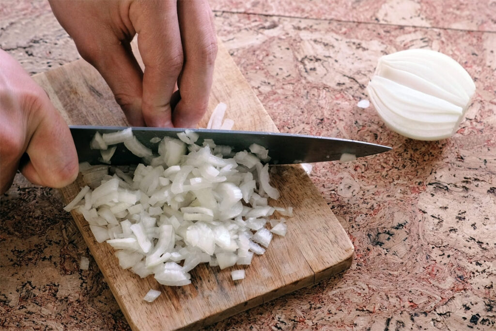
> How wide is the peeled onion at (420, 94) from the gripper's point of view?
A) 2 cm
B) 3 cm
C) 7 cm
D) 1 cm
C
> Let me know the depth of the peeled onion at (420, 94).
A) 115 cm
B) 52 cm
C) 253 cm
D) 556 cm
B
